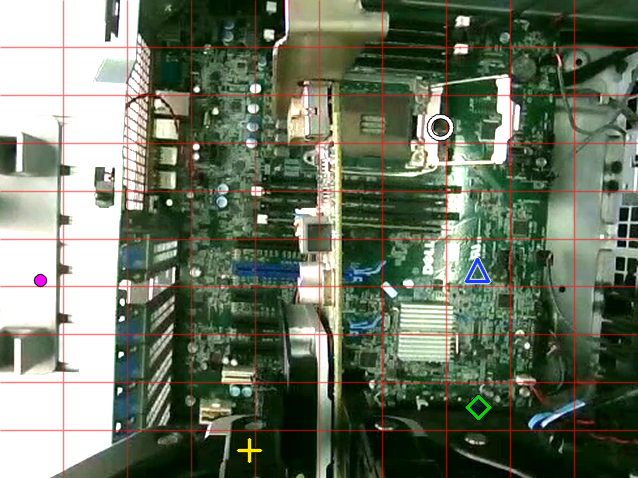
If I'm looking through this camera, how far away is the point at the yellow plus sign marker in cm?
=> 9.7 centimeters.
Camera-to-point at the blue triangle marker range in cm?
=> 41.2 centimeters.
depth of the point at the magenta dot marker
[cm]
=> 39.2 centimeters.
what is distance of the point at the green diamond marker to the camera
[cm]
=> 41.7 centimeters.
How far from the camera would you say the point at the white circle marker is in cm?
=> 39.9 centimeters.
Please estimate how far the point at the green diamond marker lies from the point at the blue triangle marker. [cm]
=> 10.9 centimeters.
